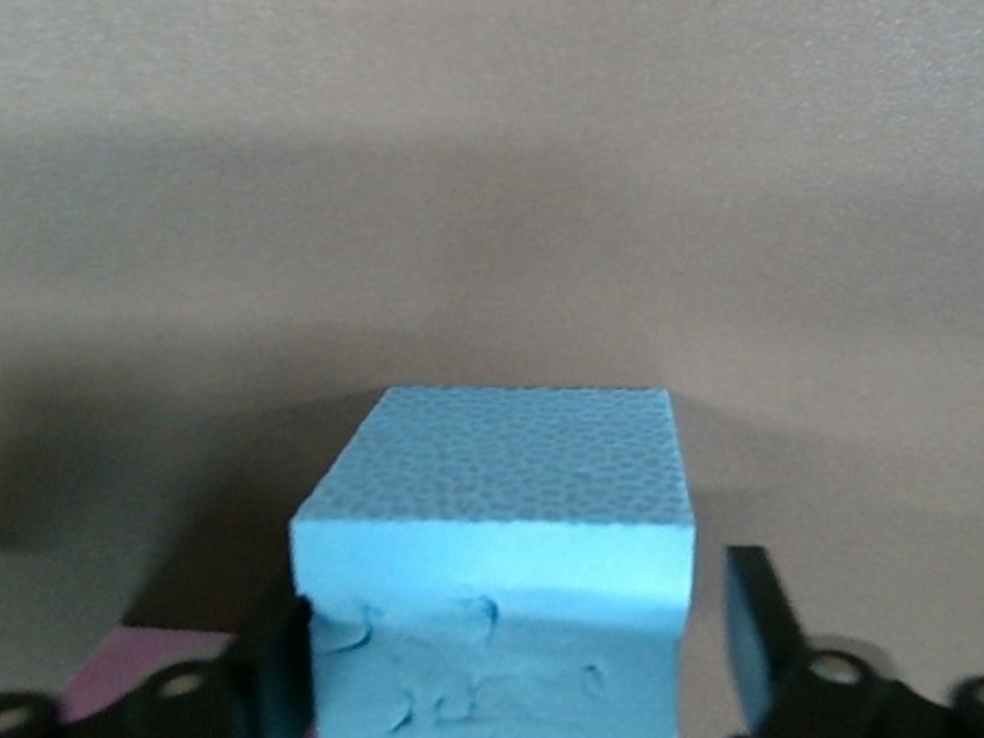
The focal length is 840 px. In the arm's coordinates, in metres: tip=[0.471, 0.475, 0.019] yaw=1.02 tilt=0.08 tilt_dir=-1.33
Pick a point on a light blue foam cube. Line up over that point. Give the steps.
Light blue foam cube: pixel (489, 572)
Spot straight below the gripper: (531, 576)
Offset right in the picture ≈ -0.001 m
Offset up in the picture ≈ 0.024 m
Picture right, in the arm's axes = (cos(yaw), sin(yaw)) = (cos(1.02), sin(1.02)) = (0.523, 0.852)
Picture up, in the arm's axes = (-sin(yaw), cos(yaw)) = (-0.852, 0.523)
Move = offset right × picture right + offset up × picture up = -0.001 × (0.523, 0.852) + 0.024 × (-0.852, 0.523) = (-0.021, 0.012) m
Goal = tip + move = (0.471, 0.475) + (-0.021, 0.012) = (0.450, 0.487) m
Length of the move = √((-0.021)² + 0.012²) = 0.024 m
Lined up before moving (within 0.02 m)? 0.024 ≥ 0.02, so no
